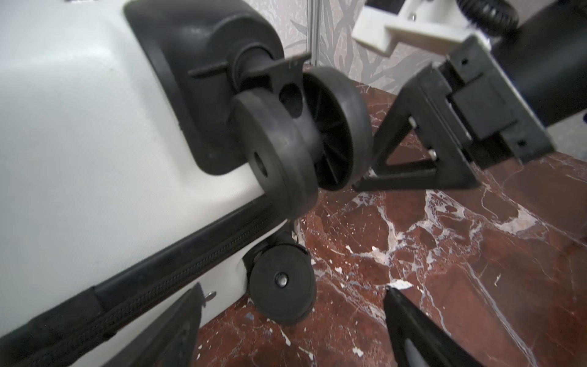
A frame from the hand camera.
How far left or right of the fingertips is the caster wheel at (282, 280)? -> left: 0.007 metres
Could you estimate how far the caster wheel at (282, 280) is from the camera? -> ~0.180 metres
